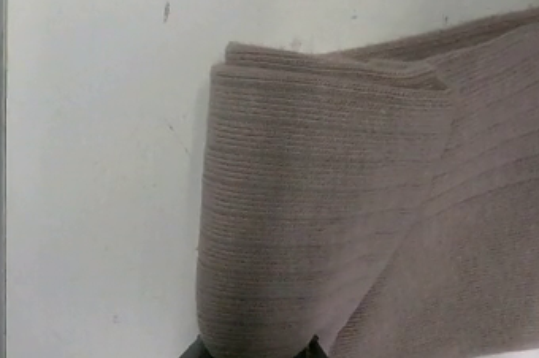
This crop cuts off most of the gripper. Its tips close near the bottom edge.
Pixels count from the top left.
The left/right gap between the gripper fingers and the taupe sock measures 5.3 centimetres to the right.
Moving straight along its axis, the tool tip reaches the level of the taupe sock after 2.1 centimetres.
